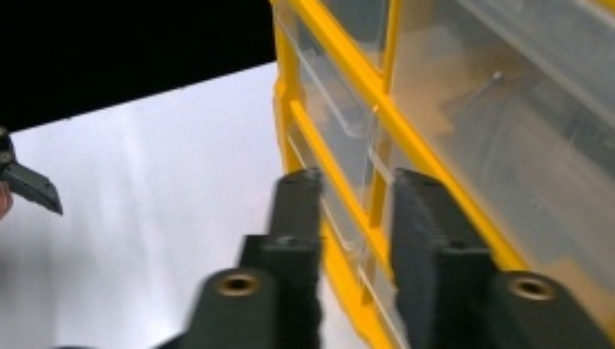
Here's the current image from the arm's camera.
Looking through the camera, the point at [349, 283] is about 36 cm away.
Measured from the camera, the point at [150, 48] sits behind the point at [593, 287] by 93 cm.
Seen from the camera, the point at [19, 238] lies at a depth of 42 cm.
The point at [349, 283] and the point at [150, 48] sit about 86 cm from each other.
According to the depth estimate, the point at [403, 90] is 19 cm from the camera.
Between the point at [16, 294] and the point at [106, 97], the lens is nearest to the point at [16, 294].
